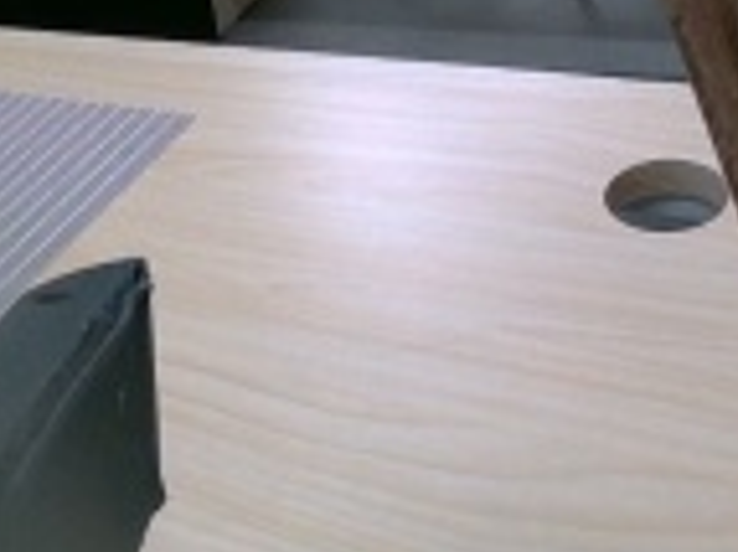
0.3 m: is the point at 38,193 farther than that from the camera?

yep

